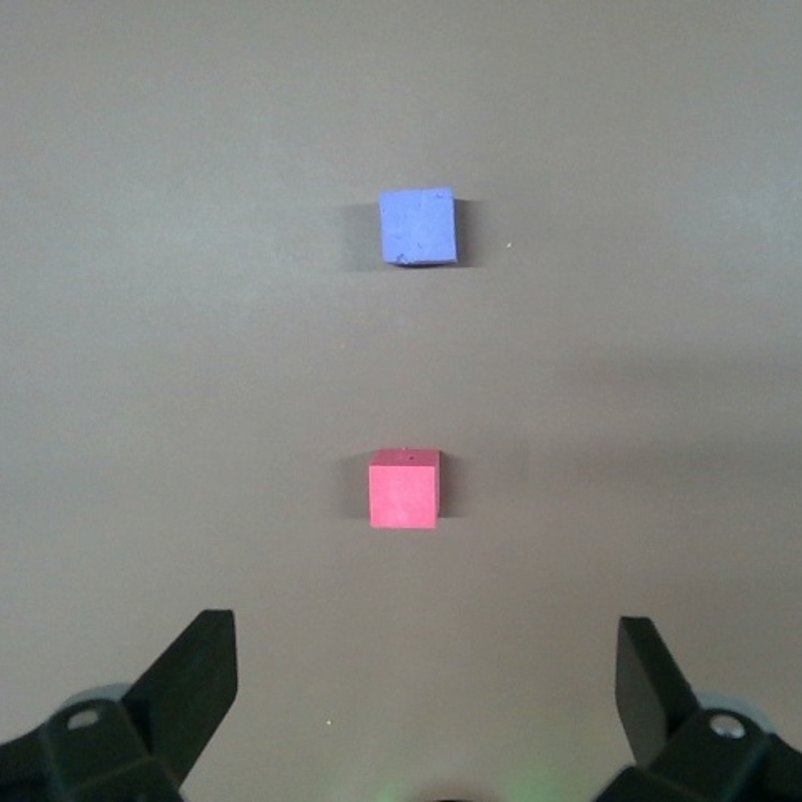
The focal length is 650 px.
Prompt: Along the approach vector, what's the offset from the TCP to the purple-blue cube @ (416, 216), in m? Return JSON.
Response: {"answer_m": 0.40}

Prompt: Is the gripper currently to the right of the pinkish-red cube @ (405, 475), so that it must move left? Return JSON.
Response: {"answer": true}

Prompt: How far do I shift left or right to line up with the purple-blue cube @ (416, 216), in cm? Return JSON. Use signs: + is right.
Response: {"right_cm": -3}

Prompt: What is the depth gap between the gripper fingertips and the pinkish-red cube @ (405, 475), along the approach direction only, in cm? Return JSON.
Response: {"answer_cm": 42}

